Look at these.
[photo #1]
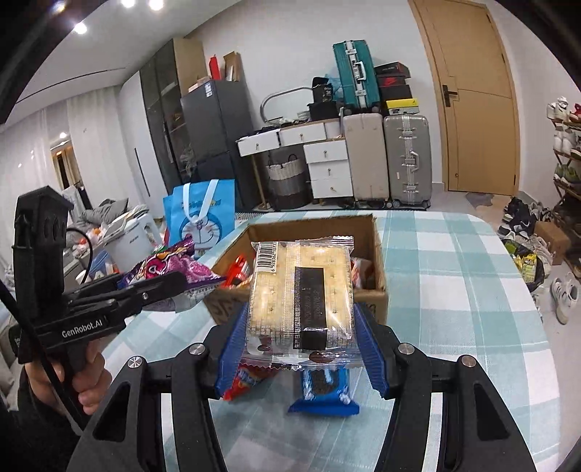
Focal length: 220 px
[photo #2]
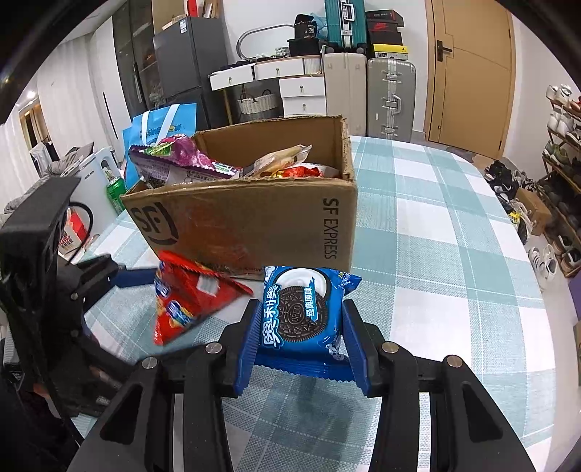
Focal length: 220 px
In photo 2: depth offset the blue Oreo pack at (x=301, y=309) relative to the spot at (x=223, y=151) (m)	-0.18
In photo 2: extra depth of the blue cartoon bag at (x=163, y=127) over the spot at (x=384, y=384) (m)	0.45
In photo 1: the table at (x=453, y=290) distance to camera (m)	0.30
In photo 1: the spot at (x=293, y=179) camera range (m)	2.22
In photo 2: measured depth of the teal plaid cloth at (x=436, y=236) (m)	0.25
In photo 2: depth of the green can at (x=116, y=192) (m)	0.49
